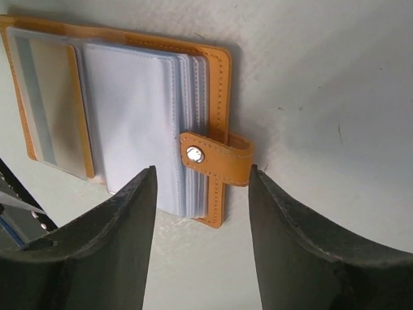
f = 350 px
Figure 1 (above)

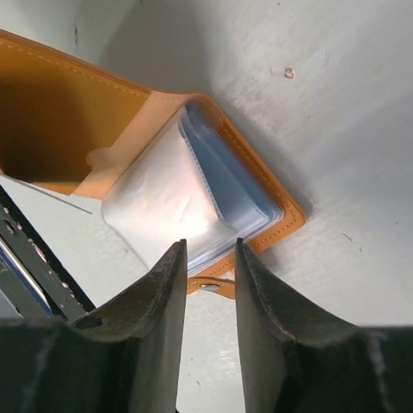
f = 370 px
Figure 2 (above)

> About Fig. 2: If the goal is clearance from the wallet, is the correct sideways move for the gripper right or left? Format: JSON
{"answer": "right"}
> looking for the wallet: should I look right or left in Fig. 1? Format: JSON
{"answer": "left"}
